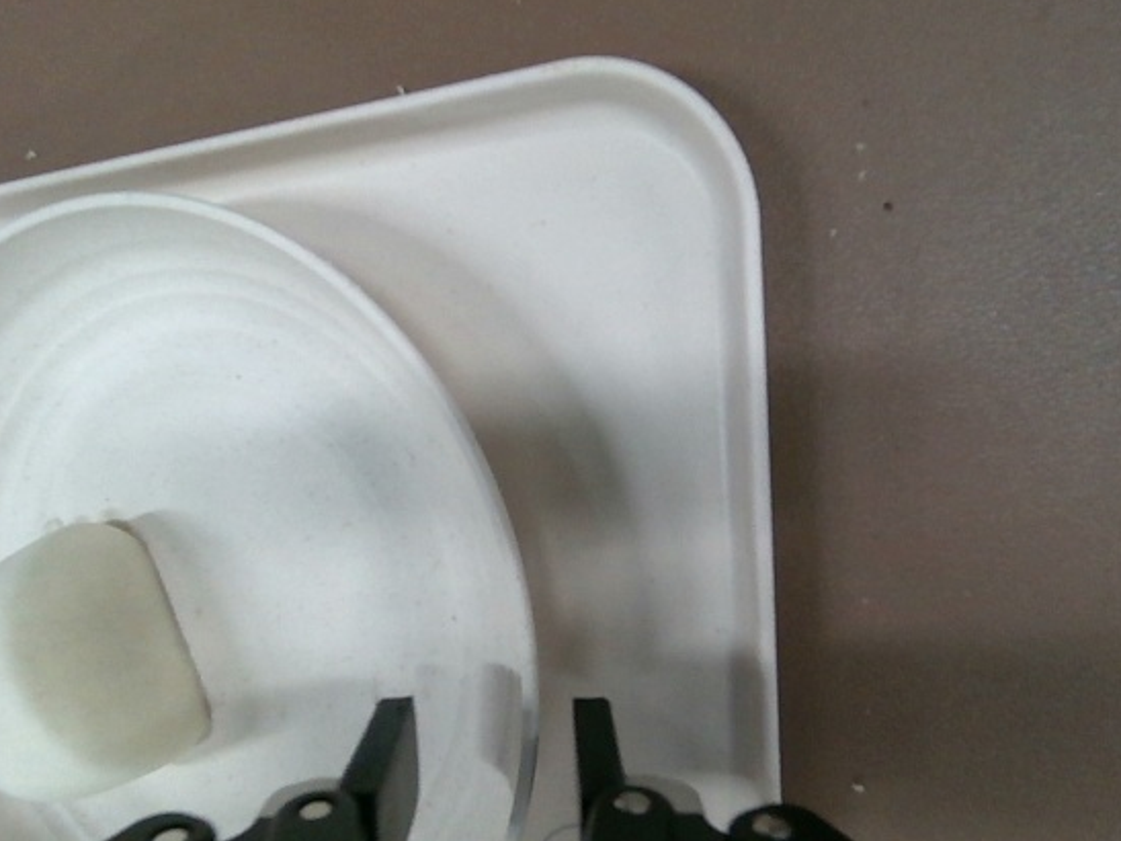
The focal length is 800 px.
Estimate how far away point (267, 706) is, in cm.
19.9
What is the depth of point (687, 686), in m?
0.162
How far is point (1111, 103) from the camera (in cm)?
13.1
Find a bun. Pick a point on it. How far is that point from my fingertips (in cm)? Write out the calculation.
Where the fingertips would meet: at (491, 741), depth ≈ 16.4 cm
Bun: at (70, 661), depth ≈ 17.6 cm
Forward = object depth - fingertip depth = 17.6 - 16.4 = 1.2 cm
Right of the fingertips ≈ -9.5 cm
Down from the fingertips ≈ -1.3 cm
Distance = √(forward² + right² + down²) = √(1.2² + (-9.5)² + (-1.3)²) = 9.7 cm
